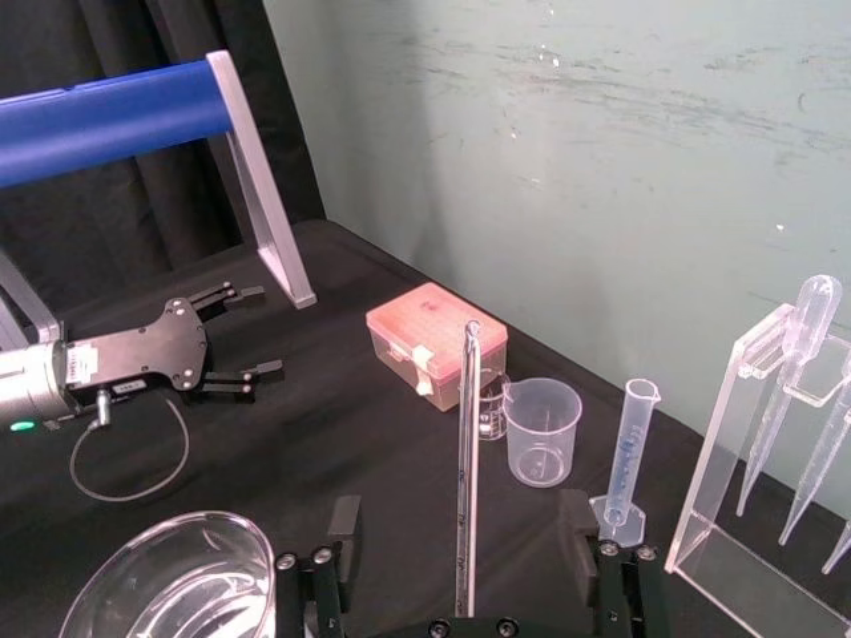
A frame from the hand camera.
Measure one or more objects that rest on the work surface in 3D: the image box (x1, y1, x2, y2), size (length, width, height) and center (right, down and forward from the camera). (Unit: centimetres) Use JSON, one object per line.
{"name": "clear plastic beaker", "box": [504, 377, 582, 488], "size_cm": [5.4, 5.3, 6.8], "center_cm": [8.9, 8.9, 39.5]}

